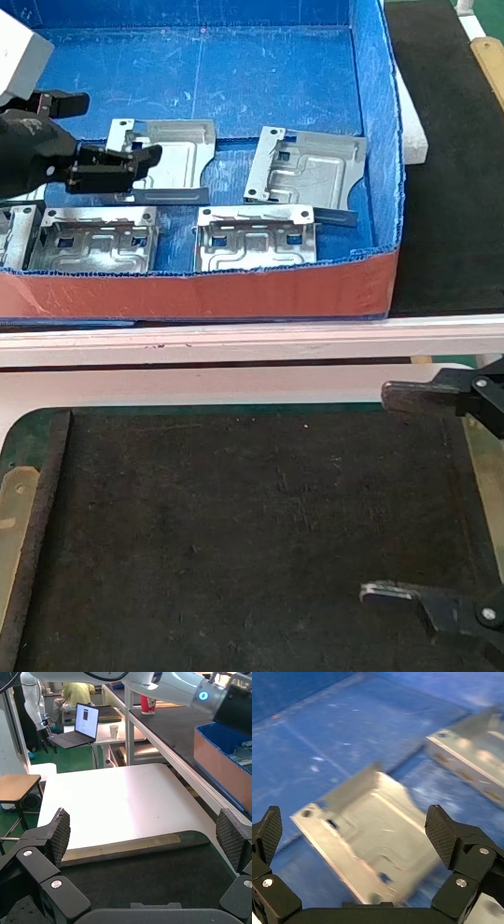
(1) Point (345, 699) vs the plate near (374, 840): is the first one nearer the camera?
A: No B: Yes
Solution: A: No
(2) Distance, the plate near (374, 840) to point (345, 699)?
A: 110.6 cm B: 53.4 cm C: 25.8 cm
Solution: C: 25.8 cm
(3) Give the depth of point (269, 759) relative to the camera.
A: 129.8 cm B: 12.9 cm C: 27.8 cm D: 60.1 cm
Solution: C: 27.8 cm
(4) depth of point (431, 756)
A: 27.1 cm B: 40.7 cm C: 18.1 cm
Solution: A: 27.1 cm
